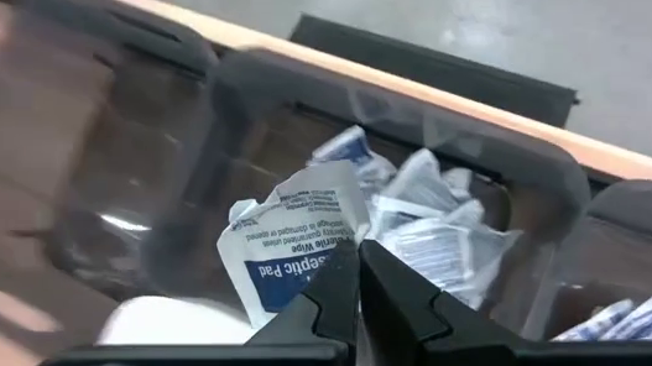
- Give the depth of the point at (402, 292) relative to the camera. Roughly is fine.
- Its depth is about 7 cm.
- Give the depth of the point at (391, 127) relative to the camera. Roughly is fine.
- Its depth is about 27 cm.
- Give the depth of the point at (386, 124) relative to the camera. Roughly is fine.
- Its depth is about 27 cm.
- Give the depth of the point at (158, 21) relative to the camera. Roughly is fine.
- Its depth is about 27 cm.
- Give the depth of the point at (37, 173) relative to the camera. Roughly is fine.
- Its depth is about 33 cm.
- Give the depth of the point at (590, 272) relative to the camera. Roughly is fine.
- Its depth is about 24 cm.
